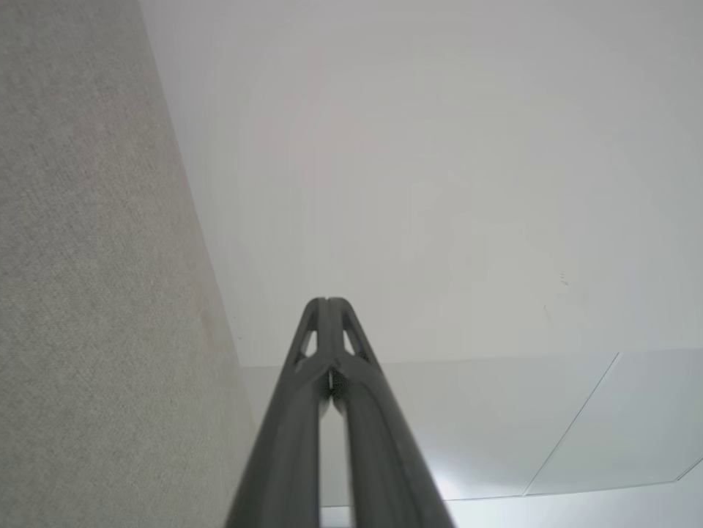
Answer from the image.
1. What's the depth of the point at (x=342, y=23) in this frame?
42.1 cm
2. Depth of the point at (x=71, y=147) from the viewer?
19.1 cm
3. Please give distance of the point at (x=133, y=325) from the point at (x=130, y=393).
4.6 cm
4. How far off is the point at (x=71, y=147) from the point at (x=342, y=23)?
35.3 cm
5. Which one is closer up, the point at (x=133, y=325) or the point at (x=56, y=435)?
the point at (x=56, y=435)
